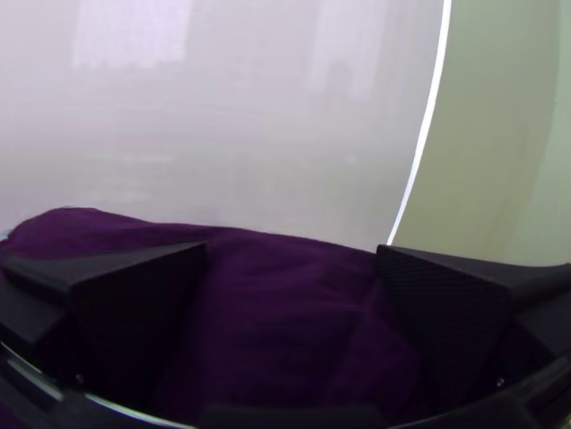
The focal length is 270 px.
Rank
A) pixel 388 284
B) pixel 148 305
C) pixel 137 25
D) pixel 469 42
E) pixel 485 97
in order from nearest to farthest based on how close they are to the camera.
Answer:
pixel 148 305 → pixel 388 284 → pixel 137 25 → pixel 469 42 → pixel 485 97

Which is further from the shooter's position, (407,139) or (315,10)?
(407,139)

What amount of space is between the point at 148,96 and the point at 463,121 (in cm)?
65.6

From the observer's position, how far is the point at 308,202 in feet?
1.701

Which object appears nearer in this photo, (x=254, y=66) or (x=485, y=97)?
(x=254, y=66)

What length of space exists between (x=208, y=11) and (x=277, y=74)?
150 millimetres

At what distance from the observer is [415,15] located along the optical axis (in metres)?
0.393

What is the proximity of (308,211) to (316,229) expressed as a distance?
0.047 m

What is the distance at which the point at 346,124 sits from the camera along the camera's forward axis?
46.6cm

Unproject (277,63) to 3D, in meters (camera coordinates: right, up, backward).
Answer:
(-0.013, 0.234, -0.378)

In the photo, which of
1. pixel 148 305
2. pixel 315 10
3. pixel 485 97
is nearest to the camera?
pixel 148 305

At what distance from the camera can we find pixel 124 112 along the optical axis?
0.338 m

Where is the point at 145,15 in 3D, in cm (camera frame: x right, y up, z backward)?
(-20.8, 27.8, -27.6)

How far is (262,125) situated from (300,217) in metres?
0.195

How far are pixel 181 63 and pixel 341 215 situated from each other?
417 millimetres

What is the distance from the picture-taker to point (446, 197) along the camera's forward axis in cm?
61.2

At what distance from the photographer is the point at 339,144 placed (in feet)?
1.581

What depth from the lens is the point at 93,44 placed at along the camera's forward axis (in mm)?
267

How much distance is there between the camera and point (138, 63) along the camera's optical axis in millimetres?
310

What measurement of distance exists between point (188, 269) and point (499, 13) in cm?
84.8

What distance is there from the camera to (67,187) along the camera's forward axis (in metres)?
0.353

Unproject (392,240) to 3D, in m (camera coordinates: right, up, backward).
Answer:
(0.267, -0.070, -0.651)

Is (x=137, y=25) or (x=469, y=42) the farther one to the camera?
(x=469, y=42)
